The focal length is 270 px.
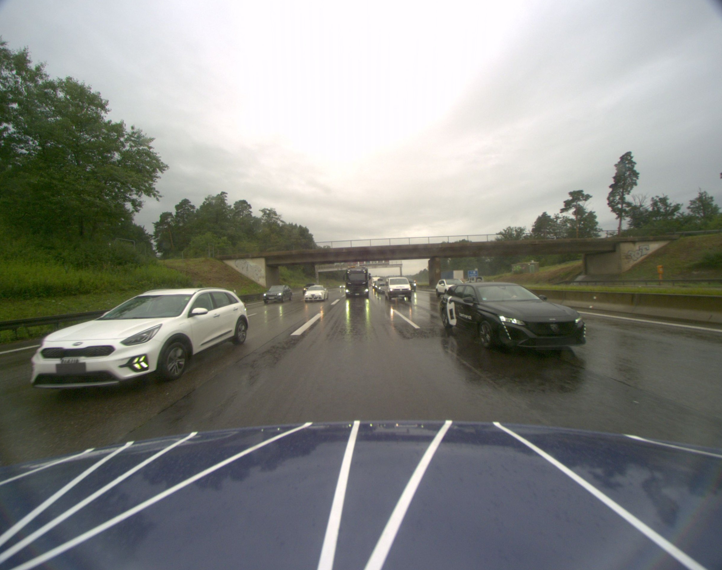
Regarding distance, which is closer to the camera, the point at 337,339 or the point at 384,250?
the point at 337,339

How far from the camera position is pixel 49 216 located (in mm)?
17327

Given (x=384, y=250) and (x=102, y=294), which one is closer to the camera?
(x=102, y=294)

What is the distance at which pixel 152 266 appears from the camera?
68.0 ft

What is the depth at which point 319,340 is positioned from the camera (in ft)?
26.1

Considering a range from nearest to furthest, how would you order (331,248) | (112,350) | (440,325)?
(112,350) < (440,325) < (331,248)

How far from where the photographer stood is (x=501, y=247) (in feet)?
125

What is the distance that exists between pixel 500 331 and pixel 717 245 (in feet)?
153

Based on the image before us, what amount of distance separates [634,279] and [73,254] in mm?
54471

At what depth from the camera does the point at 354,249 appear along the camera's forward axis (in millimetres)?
36306

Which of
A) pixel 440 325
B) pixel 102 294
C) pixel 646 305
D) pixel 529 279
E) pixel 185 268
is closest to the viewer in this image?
pixel 440 325

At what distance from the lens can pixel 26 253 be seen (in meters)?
13.6

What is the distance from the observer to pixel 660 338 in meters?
9.28

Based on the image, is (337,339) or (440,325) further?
(440,325)

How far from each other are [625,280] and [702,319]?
111 ft

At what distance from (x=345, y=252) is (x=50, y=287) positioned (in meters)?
28.4

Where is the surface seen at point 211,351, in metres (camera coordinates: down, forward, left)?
(1.42, 5.78, 3.21)

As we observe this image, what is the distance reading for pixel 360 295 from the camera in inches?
1164

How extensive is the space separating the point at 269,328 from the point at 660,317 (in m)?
13.4

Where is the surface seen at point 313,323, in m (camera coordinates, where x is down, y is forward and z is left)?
(1.62, 11.55, 2.02)

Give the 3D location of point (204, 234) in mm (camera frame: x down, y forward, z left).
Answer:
(-10049, 53599, 31089)

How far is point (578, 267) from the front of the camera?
156 feet

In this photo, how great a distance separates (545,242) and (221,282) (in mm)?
40954
